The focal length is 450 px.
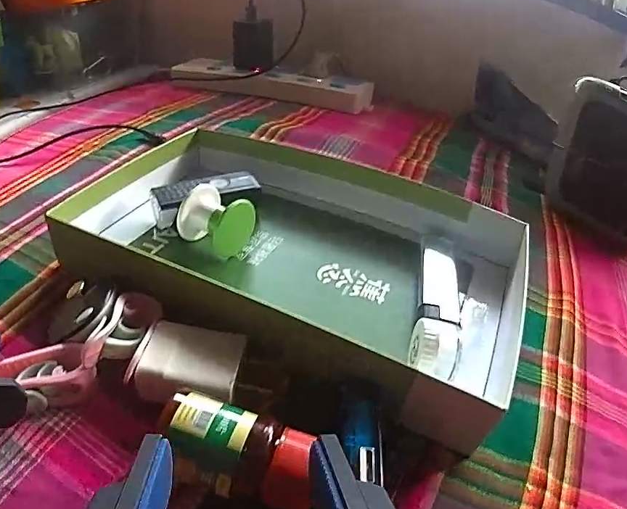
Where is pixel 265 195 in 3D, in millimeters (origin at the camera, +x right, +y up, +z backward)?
(-32, 41, -307)

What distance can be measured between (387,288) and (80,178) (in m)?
0.253

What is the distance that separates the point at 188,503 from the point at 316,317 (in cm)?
10.9

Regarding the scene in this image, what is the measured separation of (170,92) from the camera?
527 mm

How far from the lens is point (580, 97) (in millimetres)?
315

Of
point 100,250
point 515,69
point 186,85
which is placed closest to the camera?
point 100,250

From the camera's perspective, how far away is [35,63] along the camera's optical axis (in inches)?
21.86

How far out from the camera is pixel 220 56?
2.080 feet

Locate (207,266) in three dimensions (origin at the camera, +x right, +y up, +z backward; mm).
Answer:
(-57, -6, -239)

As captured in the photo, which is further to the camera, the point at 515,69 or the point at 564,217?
the point at 515,69

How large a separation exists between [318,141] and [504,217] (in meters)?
0.198

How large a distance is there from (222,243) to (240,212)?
0.065ft

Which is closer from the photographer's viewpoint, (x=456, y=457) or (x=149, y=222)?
(x=456, y=457)

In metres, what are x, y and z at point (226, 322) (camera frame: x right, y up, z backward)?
(-0.037, -0.028, -0.184)

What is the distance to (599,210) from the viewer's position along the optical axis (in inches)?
13.21

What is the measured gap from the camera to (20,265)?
0.750 ft

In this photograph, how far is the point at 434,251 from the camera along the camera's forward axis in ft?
0.839

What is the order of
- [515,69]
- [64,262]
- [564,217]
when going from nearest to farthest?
1. [64,262]
2. [564,217]
3. [515,69]

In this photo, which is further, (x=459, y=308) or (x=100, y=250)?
(x=459, y=308)

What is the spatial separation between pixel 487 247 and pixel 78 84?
60.3 cm

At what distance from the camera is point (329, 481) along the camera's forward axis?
0.296 feet

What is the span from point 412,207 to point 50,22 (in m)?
0.587

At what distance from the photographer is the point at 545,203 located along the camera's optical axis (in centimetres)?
38.1
